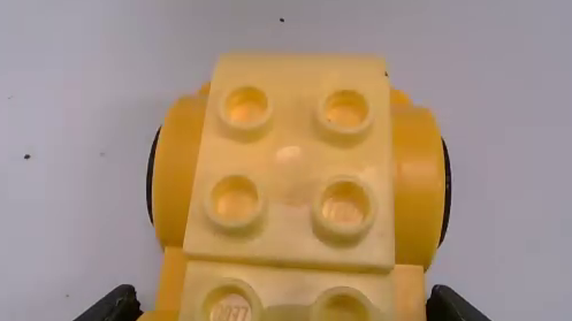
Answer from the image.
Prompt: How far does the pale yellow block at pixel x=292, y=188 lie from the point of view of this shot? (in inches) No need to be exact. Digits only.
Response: 3

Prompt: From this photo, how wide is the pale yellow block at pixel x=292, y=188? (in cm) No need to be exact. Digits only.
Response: 3

